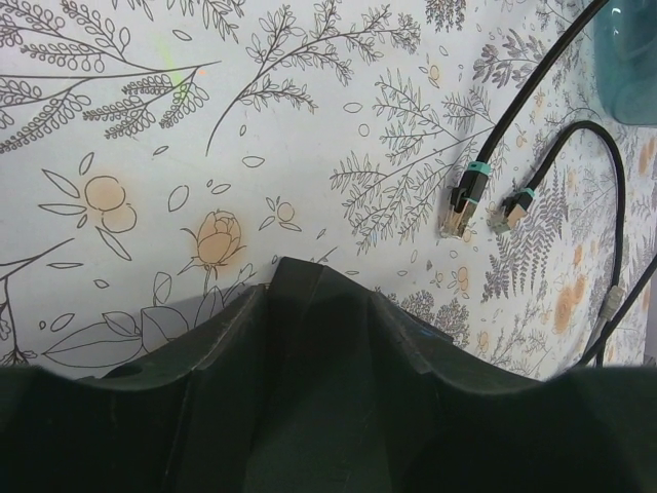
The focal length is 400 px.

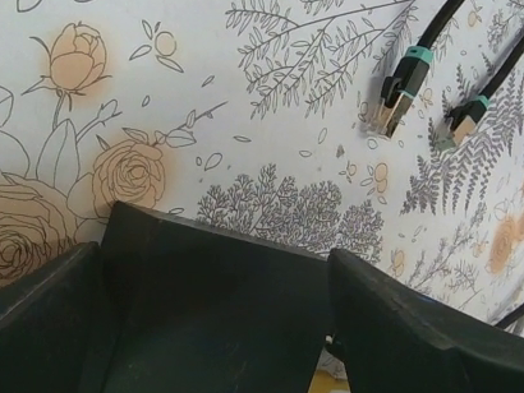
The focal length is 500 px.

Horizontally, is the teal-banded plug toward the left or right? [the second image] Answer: right
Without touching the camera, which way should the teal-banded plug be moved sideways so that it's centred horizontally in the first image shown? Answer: left
